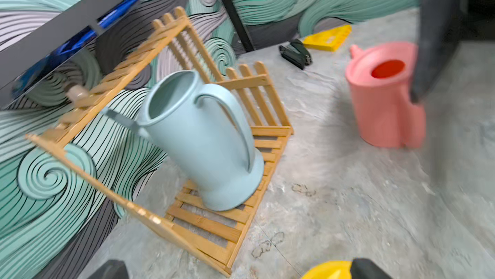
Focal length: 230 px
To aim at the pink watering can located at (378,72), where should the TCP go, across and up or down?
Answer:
To point right at the pink watering can located at (378,72), I need to shift 20.6cm right and 1.4cm up.
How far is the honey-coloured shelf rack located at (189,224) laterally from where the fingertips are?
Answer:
Lining my fingers up with the honey-coloured shelf rack located at (189,224) takes a sideways move of 9.4cm left.
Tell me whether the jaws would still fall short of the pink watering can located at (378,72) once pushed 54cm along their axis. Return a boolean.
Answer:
false
